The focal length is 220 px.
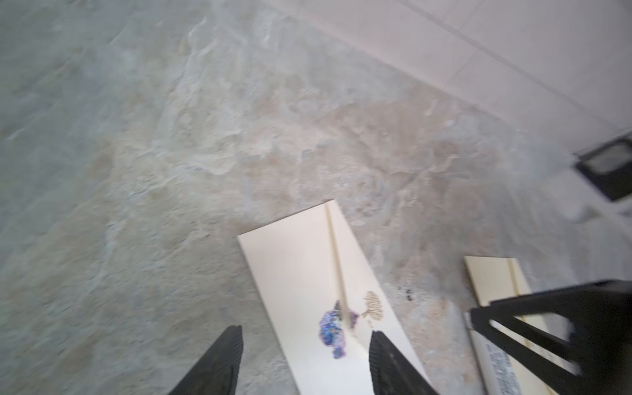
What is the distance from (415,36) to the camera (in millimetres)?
403

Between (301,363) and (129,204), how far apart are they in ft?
0.581

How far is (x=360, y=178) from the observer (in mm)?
270

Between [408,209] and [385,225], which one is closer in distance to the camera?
[385,225]

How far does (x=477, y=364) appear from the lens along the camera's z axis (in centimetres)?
22.4

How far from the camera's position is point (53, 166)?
0.546 ft

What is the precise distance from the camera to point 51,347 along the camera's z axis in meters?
0.130

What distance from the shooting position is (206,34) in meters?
0.278

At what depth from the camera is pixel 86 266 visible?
0.150 meters

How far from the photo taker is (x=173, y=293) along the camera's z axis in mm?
161

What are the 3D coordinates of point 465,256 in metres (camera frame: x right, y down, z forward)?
(0.203, 0.056, 0.279)

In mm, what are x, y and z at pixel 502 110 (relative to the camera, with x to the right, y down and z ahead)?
(457, -215, 512)

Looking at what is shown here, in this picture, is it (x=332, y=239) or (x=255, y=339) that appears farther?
(x=332, y=239)

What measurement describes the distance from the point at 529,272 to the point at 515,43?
0.383 metres

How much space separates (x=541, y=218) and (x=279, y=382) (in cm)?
49.4

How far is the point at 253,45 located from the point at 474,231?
0.386m

